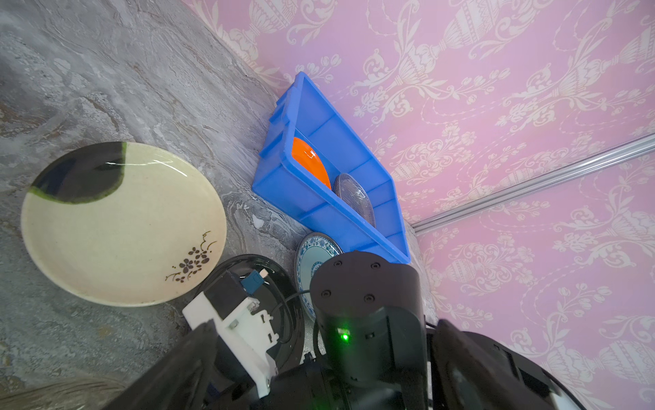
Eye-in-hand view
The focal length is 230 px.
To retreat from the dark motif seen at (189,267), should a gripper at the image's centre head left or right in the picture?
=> right
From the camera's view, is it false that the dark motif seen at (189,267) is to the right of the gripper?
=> yes
